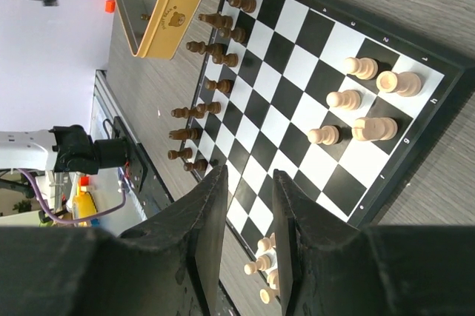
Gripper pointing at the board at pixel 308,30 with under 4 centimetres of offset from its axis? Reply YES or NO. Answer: NO.
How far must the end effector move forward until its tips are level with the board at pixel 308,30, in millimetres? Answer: Something like 169 millimetres.
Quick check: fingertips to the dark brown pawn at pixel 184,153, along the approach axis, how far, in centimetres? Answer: That'd be 19 centimetres.
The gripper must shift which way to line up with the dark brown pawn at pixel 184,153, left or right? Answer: Left, that's it.
